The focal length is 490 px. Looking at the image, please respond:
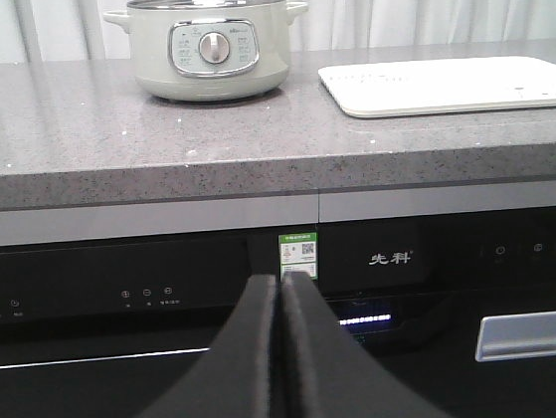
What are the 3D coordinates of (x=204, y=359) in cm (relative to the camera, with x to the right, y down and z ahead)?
(-1.2, 2.4, 8.1)

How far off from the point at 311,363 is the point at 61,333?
60.1 cm

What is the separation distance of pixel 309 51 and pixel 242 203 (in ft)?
2.160

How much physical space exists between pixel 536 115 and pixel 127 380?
601 millimetres

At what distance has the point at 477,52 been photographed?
0.998 metres

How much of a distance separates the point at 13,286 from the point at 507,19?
3.601ft

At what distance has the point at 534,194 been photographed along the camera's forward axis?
1.867 ft

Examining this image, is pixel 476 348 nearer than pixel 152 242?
No

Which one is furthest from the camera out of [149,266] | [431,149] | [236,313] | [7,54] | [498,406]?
[7,54]

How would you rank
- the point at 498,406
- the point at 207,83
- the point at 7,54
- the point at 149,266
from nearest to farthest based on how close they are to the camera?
the point at 149,266
the point at 207,83
the point at 498,406
the point at 7,54

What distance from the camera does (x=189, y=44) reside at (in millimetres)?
631

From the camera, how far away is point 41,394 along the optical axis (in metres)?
0.629

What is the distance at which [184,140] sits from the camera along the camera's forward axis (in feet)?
1.867

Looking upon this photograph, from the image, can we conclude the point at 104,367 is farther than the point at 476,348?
No

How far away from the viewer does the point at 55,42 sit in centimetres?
104.4

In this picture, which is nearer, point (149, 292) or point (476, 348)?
point (149, 292)

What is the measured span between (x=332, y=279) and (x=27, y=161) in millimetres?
369

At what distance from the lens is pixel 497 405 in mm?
729

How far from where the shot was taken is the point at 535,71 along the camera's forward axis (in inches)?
29.68

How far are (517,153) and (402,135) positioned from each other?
121 mm

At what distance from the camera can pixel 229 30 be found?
63.2 cm

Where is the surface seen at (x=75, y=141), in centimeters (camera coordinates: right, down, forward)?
(-23.9, -7.9, 57.9)

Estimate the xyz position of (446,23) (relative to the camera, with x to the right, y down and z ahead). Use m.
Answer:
(0.376, -0.416, 1.092)
